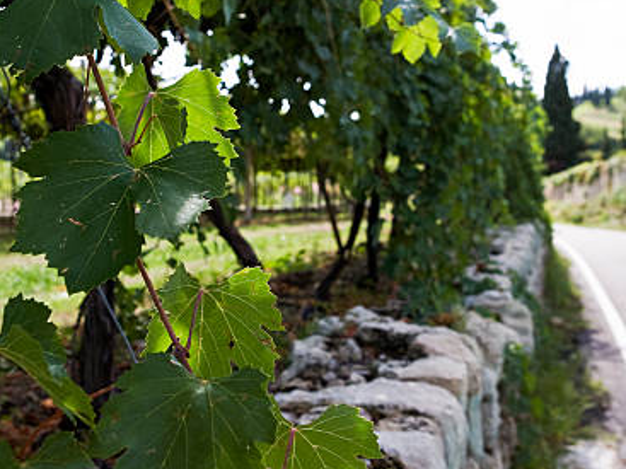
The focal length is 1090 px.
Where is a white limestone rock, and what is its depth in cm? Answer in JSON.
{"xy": [394, 410], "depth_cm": 214.1}
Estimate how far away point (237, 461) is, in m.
0.948
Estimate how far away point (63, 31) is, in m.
0.918
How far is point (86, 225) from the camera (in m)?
0.926
